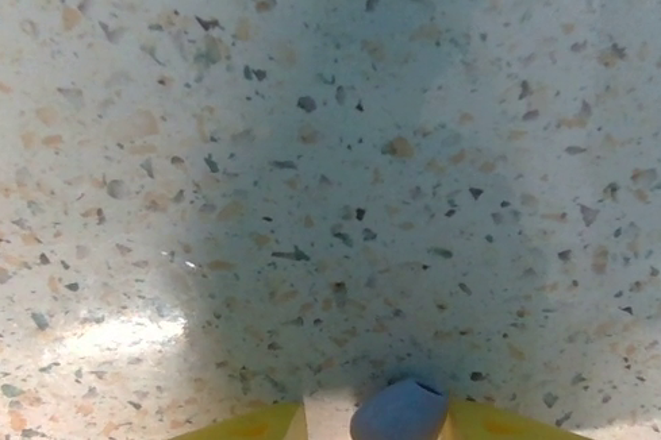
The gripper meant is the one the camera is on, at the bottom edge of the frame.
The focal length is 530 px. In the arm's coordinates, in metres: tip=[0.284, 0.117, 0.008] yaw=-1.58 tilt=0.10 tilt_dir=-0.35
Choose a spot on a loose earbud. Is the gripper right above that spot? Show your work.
Loose earbud: pixel (398, 433)
Going straight down, the gripper lands at: (372, 425)
Gap right in the picture ≈ 0.004 m
Gap up in the picture ≈ 0.004 m
Picture right, in the arm's axes = (cos(yaw), sin(yaw)) = (cos(-1.58), sin(-1.58)) = (-0.009, -1.000)
Picture up, in the arm's axes = (-sin(yaw), cos(yaw)) = (1.000, -0.009)
Move = gap right * picture right + gap up * picture up = 0.004 * (-0.009, -1.000) + 0.004 * (1.000, -0.009) = (0.004, -0.004) m
New position = tip + move = (0.284, 0.117) + (0.004, -0.004) = (0.288, 0.113) m
Length of the move = sqrt(0.004^2 + (-0.004)^2) = 0.006 m
Lined up (within 0.02 m)? 0.006 < 0.02, so yes
